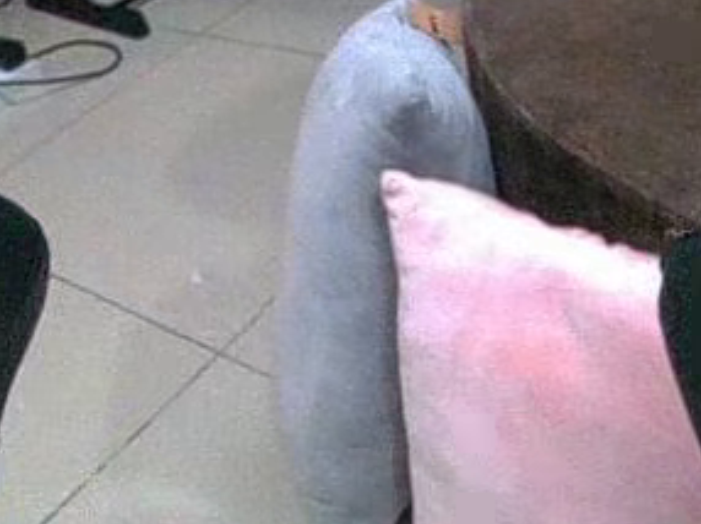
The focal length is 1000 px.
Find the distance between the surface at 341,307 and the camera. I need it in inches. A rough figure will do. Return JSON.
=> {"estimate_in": 28}
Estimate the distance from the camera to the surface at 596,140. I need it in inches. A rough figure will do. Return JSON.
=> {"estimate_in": 23}
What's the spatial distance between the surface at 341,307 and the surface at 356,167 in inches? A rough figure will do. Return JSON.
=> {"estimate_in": 4}
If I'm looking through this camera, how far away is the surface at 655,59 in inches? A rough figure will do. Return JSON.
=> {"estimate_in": 23}
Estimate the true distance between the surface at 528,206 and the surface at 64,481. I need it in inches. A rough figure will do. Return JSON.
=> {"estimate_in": 21}
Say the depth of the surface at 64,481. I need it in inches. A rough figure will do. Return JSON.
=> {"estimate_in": 37}
